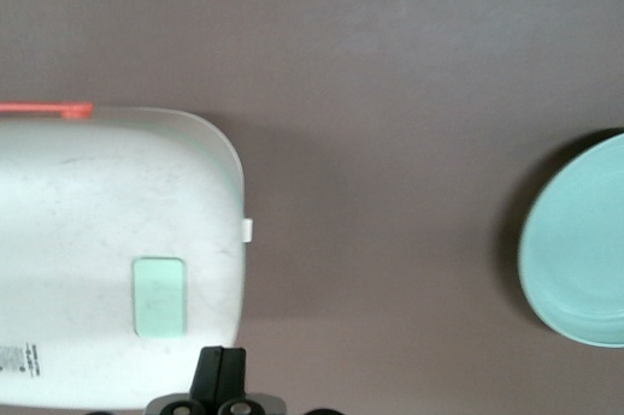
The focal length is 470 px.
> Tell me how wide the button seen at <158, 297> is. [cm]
Around 2.7cm
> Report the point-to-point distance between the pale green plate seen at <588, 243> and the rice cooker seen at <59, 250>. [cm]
Around 43.4cm
